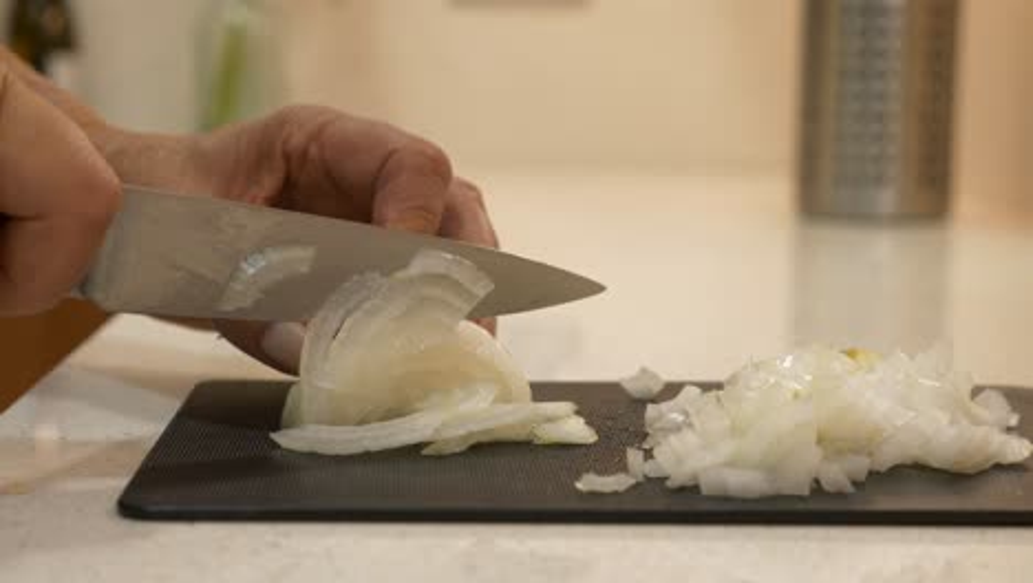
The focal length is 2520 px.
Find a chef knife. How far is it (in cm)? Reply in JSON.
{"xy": [252, 239], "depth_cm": 97.7}
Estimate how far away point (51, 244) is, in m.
0.900
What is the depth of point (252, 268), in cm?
98.9
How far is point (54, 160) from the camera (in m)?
0.880
